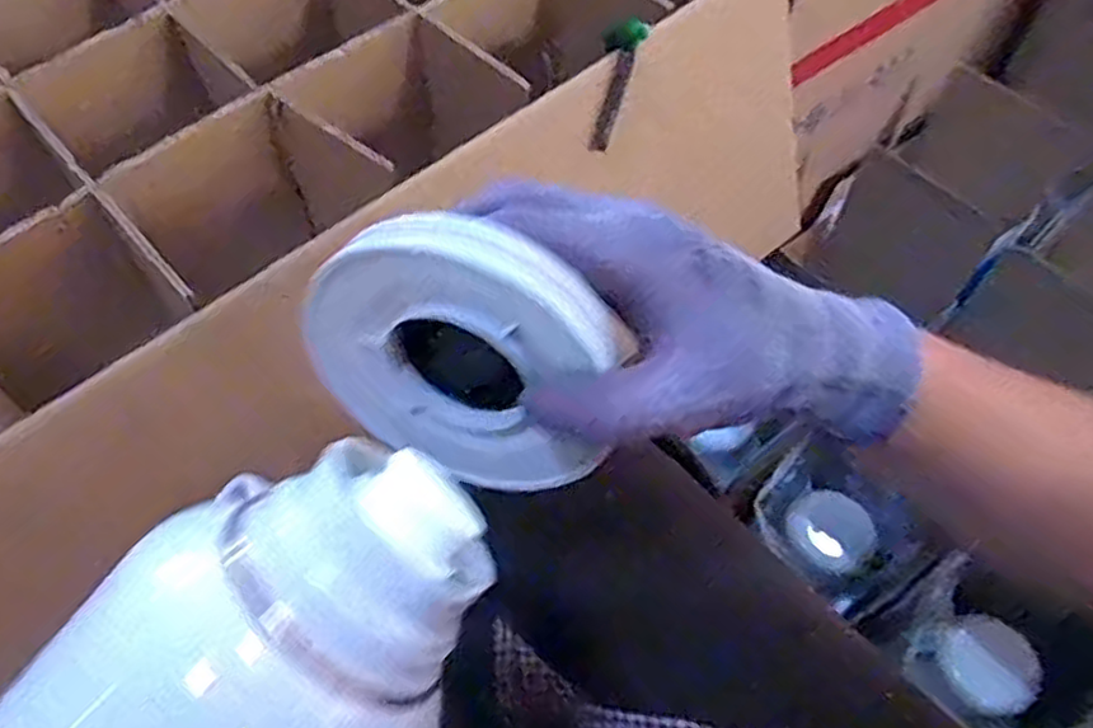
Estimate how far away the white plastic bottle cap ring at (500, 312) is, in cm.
32.1
